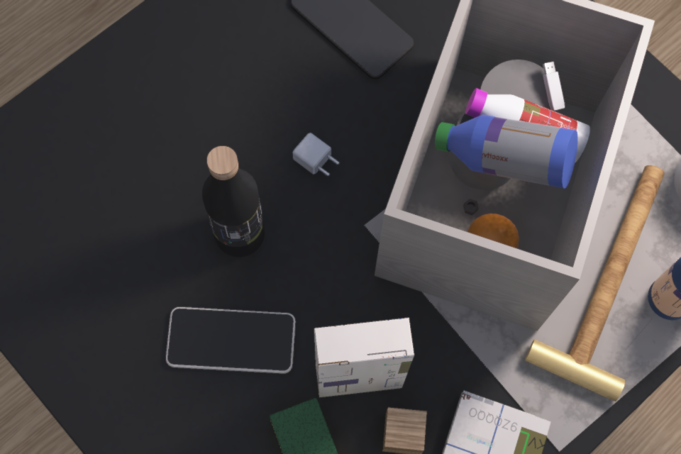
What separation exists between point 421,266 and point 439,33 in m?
0.355

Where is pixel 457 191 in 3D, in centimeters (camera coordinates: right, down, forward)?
(14.1, -4.2, 130.4)

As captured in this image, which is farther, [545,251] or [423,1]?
[423,1]

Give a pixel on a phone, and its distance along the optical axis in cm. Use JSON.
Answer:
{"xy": [230, 340], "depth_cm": 123.8}

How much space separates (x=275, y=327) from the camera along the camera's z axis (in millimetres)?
1244

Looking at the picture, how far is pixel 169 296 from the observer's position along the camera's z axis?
126.2 centimetres

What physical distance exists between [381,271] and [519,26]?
0.319 meters

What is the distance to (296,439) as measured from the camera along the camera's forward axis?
3.888 feet

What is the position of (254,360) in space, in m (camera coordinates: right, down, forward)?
(-0.098, 0.153, 1.231)

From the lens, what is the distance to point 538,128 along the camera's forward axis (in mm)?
1109

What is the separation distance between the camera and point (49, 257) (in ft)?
4.184

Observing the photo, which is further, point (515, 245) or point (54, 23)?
point (54, 23)

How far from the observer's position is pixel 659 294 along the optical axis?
1226mm

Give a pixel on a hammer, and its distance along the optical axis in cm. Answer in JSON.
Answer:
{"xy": [602, 301], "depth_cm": 123.9}

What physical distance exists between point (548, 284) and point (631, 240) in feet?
0.732

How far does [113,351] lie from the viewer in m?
1.241

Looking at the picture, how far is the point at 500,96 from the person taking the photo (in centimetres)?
116.8

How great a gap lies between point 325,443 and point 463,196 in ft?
1.117

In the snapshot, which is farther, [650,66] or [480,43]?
[650,66]
